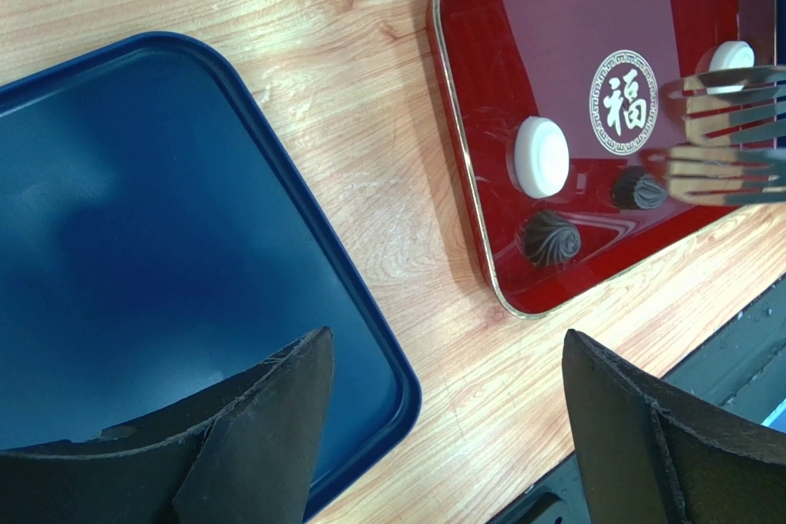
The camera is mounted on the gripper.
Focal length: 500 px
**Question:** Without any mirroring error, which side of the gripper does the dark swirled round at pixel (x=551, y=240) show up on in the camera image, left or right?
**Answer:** right

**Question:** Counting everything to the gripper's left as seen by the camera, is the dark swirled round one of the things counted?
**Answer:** no

